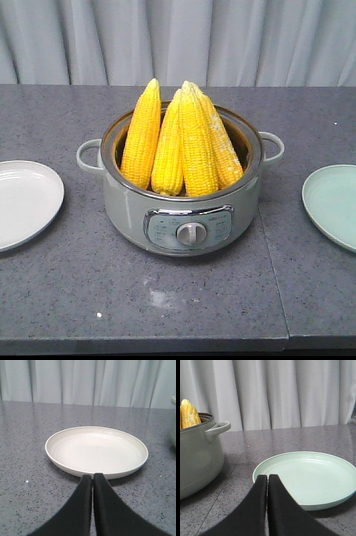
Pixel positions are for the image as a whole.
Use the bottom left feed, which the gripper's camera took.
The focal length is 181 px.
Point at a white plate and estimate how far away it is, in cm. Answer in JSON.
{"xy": [97, 451], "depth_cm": 37.6}
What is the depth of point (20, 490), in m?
0.268
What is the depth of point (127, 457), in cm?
35.6
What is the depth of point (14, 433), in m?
0.453
